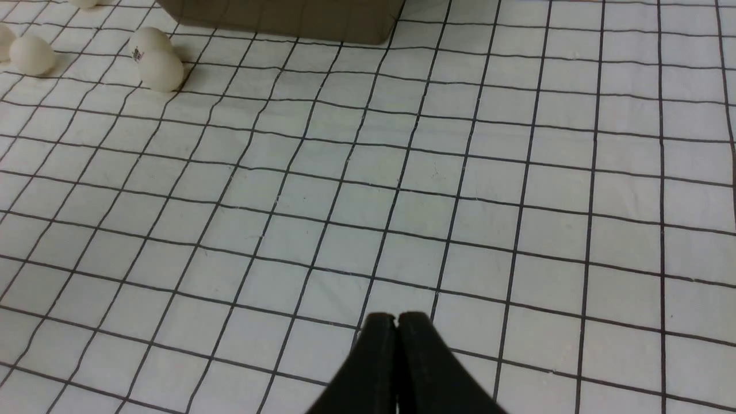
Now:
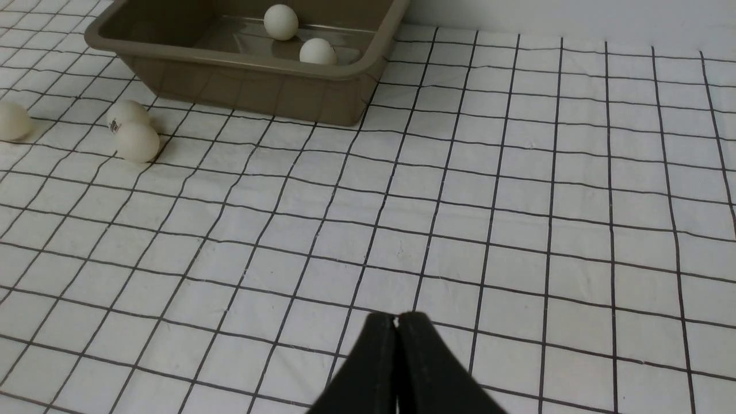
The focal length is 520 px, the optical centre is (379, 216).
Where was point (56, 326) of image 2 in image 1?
[97, 255]
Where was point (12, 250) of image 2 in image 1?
[48, 183]
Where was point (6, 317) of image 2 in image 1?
[48, 247]
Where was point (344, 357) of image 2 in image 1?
[380, 280]
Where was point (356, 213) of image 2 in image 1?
[387, 136]
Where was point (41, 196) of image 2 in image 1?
[72, 129]
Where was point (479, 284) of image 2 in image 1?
[519, 204]
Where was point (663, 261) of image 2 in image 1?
[717, 176]
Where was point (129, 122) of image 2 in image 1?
[151, 50]
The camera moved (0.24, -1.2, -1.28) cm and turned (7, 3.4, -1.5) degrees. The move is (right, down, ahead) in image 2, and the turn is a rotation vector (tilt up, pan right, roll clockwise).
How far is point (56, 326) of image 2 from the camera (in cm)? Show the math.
Same point in image 1: (97, 255)
Lens distortion: small
With the camera's turn undone = (97, 255) rotated by (-7, -3.4, 1.5) degrees = (49, 314)
Parallax in y = 314 - 326 = -12 px
Pixels from centre = 314 - 216 = 98 px
Depth = (focal length · move down - pixels from centre · move ahead) / parallax = (520 · (-1.2) - 98 · (-1.28)) / (-12) = (-624 - (-125.44)) / (-12) = -498.56 / (-12) = 41.5 cm
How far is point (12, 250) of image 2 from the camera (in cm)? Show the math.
Same point in image 1: (48, 183)
Lens distortion: small
With the camera's turn undone = (48, 183) rotated by (-7, -3.4, 1.5) degrees = (4, 237)
Parallax in y = 237 - 250 = -13 px
Pixels from centre = 237 - 216 = 21 px
Depth = (focal length · move down - pixels from centre · move ahead) / parallax = (520 · (-1.2) - 21 · (-1.28)) / (-13) = (-624 - (-26.88)) / (-13) = -597.12 / (-13) = 45.9 cm
